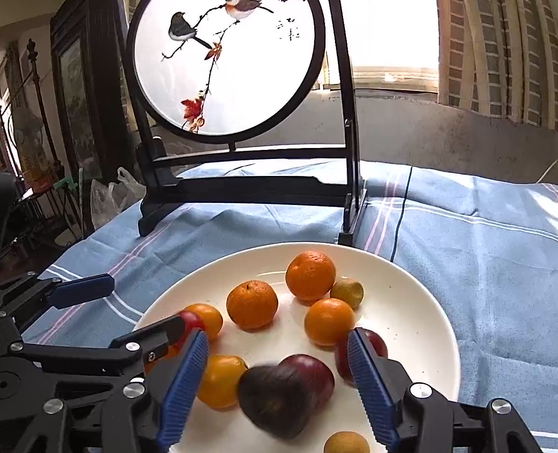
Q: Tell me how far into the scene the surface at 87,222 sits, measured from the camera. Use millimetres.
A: 1587 mm
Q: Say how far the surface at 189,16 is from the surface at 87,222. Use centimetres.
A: 170.4 cm
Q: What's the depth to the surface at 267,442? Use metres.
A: 0.150 m
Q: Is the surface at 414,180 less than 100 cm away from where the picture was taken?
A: Yes
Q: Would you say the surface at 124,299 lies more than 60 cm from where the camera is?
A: No
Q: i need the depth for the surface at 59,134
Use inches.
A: 59.4 in
